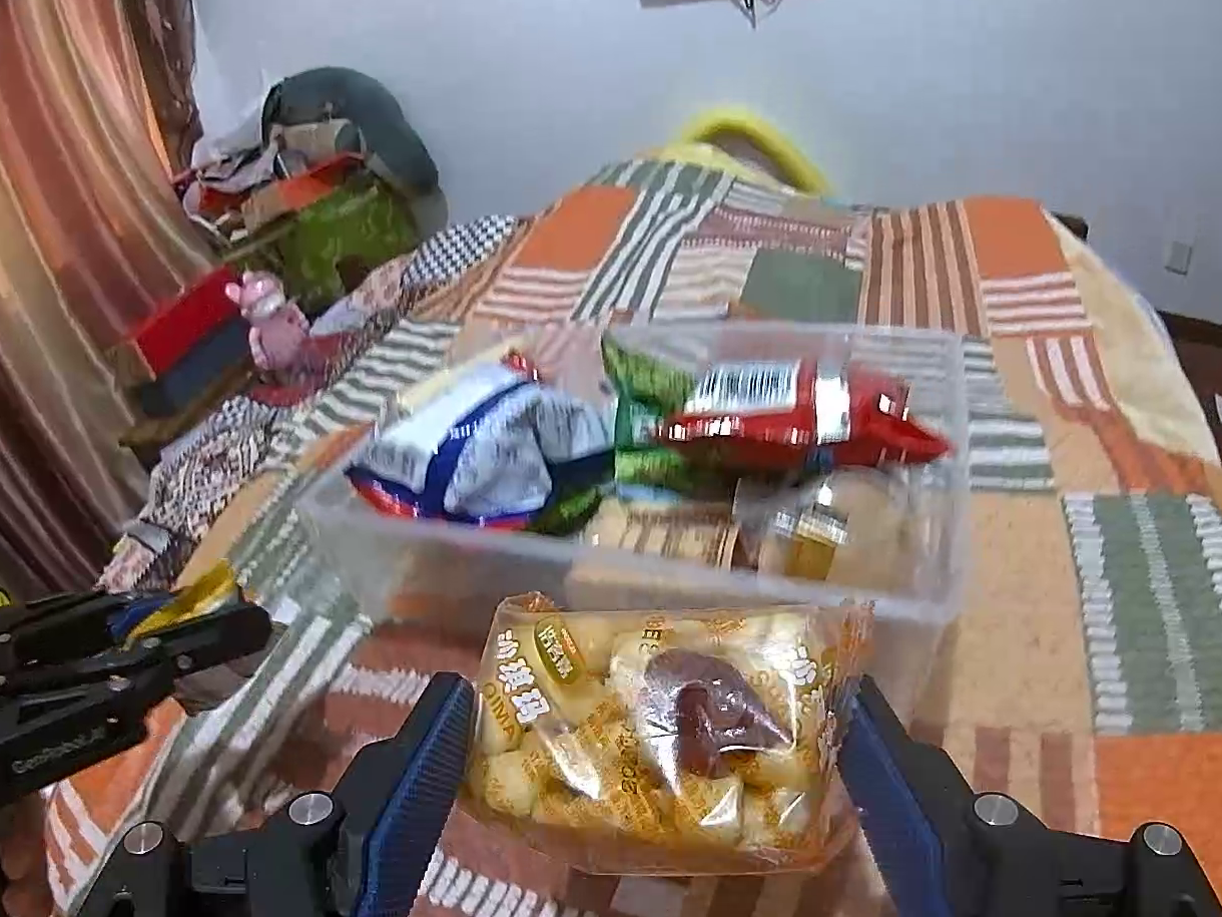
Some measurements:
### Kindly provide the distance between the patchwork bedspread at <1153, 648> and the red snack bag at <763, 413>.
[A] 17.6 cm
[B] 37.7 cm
[A] 17.6 cm

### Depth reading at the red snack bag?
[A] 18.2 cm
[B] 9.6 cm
[A] 18.2 cm

